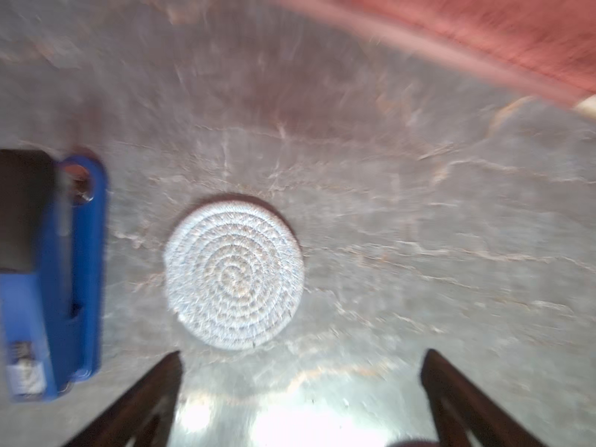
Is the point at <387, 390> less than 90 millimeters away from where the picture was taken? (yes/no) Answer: No.
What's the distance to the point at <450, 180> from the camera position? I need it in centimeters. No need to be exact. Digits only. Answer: 21
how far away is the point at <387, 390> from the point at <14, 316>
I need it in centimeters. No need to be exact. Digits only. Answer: 26
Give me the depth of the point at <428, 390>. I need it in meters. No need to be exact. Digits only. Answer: 0.09
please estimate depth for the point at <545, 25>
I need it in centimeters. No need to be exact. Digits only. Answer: 19
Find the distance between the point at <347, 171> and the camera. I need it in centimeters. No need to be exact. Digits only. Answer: 21
